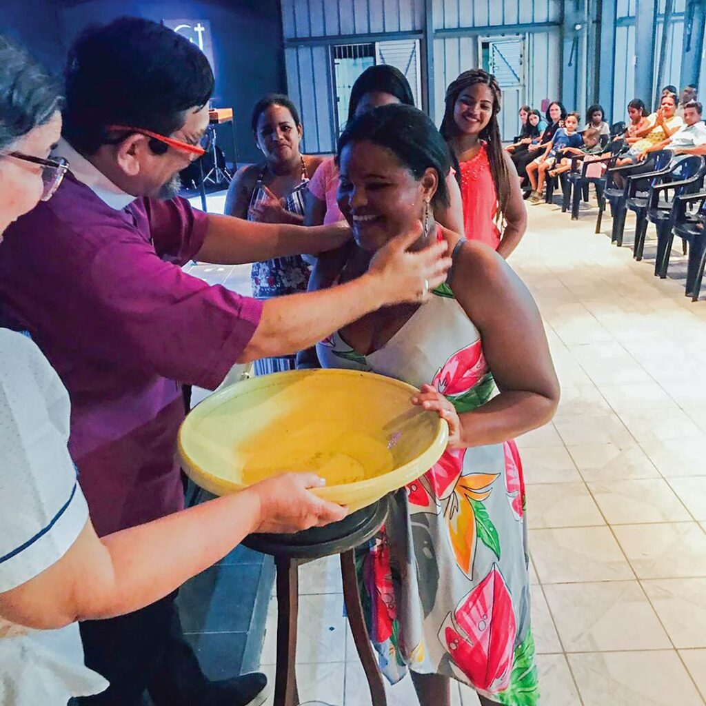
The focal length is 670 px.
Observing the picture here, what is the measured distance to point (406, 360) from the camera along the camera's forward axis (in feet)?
4.18

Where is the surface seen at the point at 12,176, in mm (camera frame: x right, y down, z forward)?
(-343, -178, 676)

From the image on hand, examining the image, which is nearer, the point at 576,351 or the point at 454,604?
the point at 454,604

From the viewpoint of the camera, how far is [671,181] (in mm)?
6246

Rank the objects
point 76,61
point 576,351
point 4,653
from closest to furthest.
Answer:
point 4,653 → point 76,61 → point 576,351

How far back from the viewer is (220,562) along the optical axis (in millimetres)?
2346

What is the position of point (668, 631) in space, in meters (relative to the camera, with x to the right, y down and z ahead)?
(0.93, 0.82, 1.98)

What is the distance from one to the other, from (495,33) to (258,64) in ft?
13.5

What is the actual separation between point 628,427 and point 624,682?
1577 millimetres

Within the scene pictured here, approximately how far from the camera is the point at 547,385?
1.26m

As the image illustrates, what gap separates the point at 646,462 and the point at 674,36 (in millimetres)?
10064

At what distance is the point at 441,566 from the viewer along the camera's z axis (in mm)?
1301

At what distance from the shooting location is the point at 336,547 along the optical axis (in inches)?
42.6

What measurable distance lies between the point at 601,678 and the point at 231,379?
180 centimetres

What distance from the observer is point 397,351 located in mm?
1277

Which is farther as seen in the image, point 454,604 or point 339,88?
point 339,88

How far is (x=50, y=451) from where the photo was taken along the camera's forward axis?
2.10 feet

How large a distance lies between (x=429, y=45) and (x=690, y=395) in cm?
972

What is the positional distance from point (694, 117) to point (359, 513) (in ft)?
24.7

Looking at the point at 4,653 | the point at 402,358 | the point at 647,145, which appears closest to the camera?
the point at 4,653

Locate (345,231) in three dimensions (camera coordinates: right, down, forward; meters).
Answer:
(-0.02, -0.28, 1.54)

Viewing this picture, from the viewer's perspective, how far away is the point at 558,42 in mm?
11664

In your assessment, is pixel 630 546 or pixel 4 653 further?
pixel 630 546
